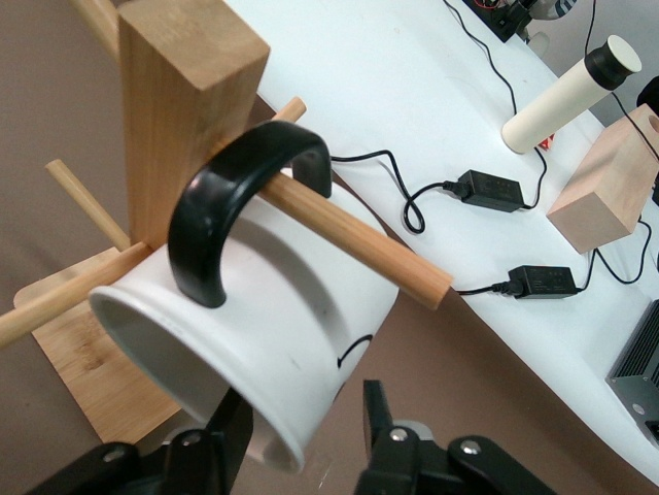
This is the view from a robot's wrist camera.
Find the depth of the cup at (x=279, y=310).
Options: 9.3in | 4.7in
4.7in

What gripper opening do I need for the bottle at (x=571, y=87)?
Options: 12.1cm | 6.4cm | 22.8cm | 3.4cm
6.4cm

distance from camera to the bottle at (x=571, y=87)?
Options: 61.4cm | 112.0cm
61.4cm

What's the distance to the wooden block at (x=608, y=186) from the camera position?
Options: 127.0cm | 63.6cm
63.6cm

